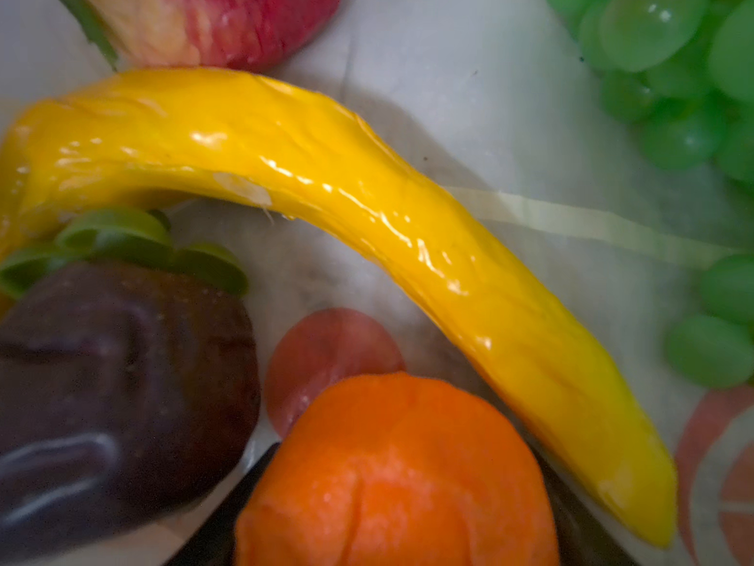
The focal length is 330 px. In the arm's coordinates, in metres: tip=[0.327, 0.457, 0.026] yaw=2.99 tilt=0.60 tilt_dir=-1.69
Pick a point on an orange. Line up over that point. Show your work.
Orange: at (395, 468)
Going straight down, the gripper lands at: (402, 459)
Gap right in the image ≈ -0.001 m
Gap up in the image ≈ 0.013 m (measured parallel to the ground, though from here the point appears below the landing spot)
Image right, in the arm's axes = (cos(yaw), sin(yaw)) = (cos(2.99), sin(2.99)) = (-0.989, 0.151)
Image up, in the arm's axes = (-sin(yaw), cos(yaw)) = (-0.151, -0.989)
Move = gap right × image right + gap up × image up = -0.001 × (-0.989, 0.151) + 0.013 × (-0.151, -0.989) = (-0.001, -0.013) m
Goal = tip + move = (0.327, 0.457) + (-0.001, -0.013) = (0.326, 0.444) m
Length of the move = √((-0.001)² + (-0.013)²) = 0.013 m
Lined up before the move (within 0.02 m)? 0.013 < 0.02, so yes
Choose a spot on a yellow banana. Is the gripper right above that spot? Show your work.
Yellow banana: at (345, 200)
Going straight down, the gripper lands at: (402, 459)
Gap right in the image ≈ -0.012 m
Gap up in the image ≈ 0.061 m
Image right, in the arm's axes = (cos(yaw), sin(yaw)) = (cos(2.99), sin(2.99)) = (-0.989, 0.151)
Image up, in the arm's axes = (-sin(yaw), cos(yaw)) = (-0.151, -0.989)
Move = gap right × image right + gap up × image up = -0.012 × (-0.989, 0.151) + 0.061 × (-0.151, -0.989) = (0.003, -0.062) m
Goal = tip + move = (0.327, 0.457) + (0.003, -0.062) = (0.330, 0.395) m
Length of the move = √(0.003² + (-0.062)²) = 0.062 m
Lined up (within 0.02 m)? 0.062 ≥ 0.02, so no
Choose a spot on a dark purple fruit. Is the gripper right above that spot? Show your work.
Dark purple fruit: at (93, 377)
Going straight down, the gripper lands at: (402, 459)
Gap right in the image ≈ -0.049 m
Gap up in the image ≈ 0.028 m
Image right, in the arm's axes = (cos(yaw), sin(yaw)) = (cos(2.99), sin(2.99)) = (-0.989, 0.151)
Image up, in the arm's axes = (-sin(yaw), cos(yaw)) = (-0.151, -0.989)
Move = gap right × image right + gap up × image up = -0.049 × (-0.989, 0.151) + 0.028 × (-0.151, -0.989) = (0.044, -0.035) m
Goal = tip + move = (0.327, 0.457) + (0.044, -0.035) = (0.371, 0.422) m
Length of the move = √(0.044² + (-0.035)²) = 0.056 m
Lined up (within 0.02 m)? 0.056 ≥ 0.02, so no
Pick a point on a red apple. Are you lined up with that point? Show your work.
Red apple: at (214, 20)
Going straight down, the gripper lands at: (402, 459)
Gap right in the image ≈ -0.045 m
Gap up in the image ≈ 0.102 m
Image right, in the arm's axes = (cos(yaw), sin(yaw)) = (cos(2.99), sin(2.99)) = (-0.989, 0.151)
Image up, in the arm's axes = (-sin(yaw), cos(yaw)) = (-0.151, -0.989)
Move = gap right × image right + gap up × image up = -0.045 × (-0.989, 0.151) + 0.102 × (-0.151, -0.989) = (0.029, -0.108) m
Goal = tip + move = (0.327, 0.457) + (0.029, -0.108) = (0.356, 0.349) m
Length of the move = √(0.029² + (-0.108)²) = 0.112 m
Lined up (within 0.02 m)? 0.112 ≥ 0.02, so no
